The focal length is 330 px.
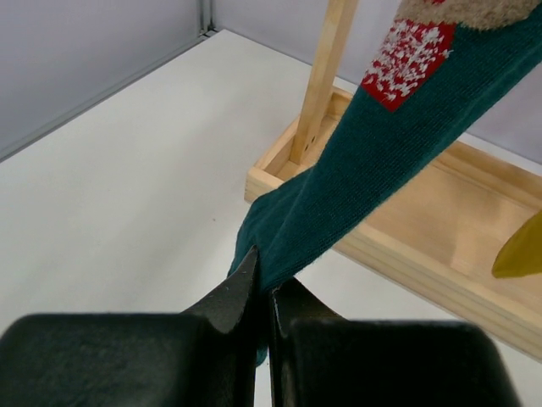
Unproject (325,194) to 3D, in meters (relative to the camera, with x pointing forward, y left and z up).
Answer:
(0.090, -0.015, 0.003)

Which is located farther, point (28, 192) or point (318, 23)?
point (318, 23)

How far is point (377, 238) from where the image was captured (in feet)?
1.16

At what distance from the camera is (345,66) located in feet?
2.11

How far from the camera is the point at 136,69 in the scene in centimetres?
61.9

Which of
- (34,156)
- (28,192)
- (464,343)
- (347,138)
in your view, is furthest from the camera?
(34,156)

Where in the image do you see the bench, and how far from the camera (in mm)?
(126, 169), 434 mm

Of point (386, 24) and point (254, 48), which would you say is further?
point (254, 48)

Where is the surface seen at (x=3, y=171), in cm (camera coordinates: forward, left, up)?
(40.8, 33.2, 4.3)

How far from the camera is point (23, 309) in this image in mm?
313

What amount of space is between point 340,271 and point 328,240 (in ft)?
1.00

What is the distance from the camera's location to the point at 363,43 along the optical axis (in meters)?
0.60

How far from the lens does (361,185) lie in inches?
3.27

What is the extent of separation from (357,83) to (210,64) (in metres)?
0.29

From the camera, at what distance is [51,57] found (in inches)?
18.91

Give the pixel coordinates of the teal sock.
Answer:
(373, 161)

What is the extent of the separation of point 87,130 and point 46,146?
0.186ft

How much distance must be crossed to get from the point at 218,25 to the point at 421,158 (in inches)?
30.35

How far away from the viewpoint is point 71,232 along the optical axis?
0.37 meters
